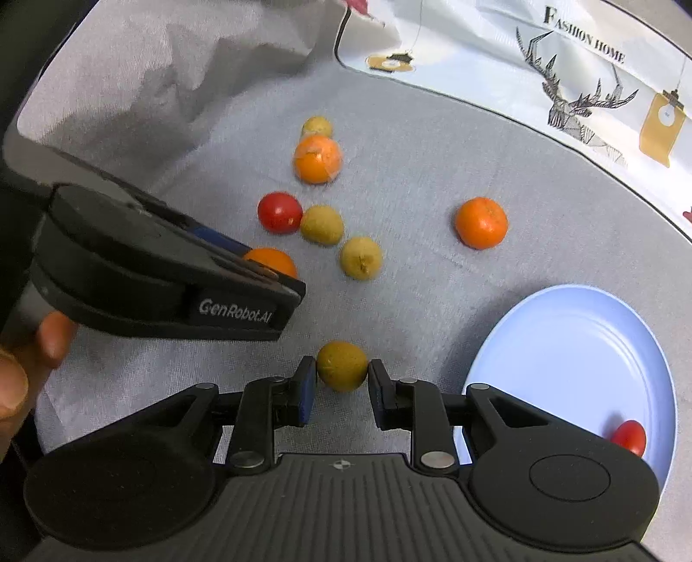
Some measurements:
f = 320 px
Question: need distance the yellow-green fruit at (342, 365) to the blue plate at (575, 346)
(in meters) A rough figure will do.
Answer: About 0.17 m, straight-line.

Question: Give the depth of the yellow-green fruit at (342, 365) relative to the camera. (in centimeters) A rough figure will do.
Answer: Its depth is about 14 cm.

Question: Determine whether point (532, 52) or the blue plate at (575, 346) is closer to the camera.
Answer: The blue plate at (575, 346) sits closer.

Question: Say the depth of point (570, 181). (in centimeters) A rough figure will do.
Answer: 25 cm, roughly.

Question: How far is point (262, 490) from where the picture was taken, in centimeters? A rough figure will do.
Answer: 5 cm or so.

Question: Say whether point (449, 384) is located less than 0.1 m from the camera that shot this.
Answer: No

